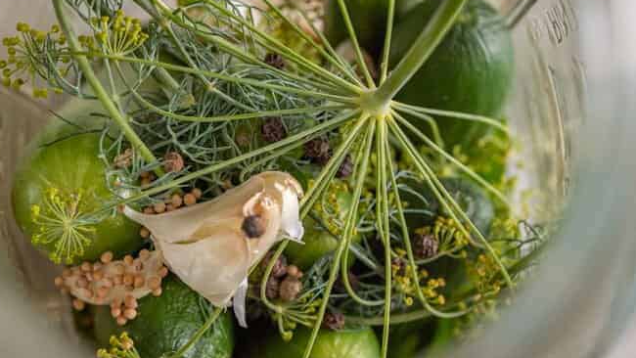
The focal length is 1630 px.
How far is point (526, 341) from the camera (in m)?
0.26
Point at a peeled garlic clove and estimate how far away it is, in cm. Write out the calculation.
Location: (227, 233)
Opposite edges: (164, 263), (300, 195)
Span in the image = sqrt((300 - 164)^2 + (263 - 195)^2) = 152 px
Actual span ≈ 2.6 cm
Depth = focal length * actual span / span in the image = 1630 * 2.6 / 152 = 27.9 cm
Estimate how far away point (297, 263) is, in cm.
30.1
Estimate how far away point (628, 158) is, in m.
0.26
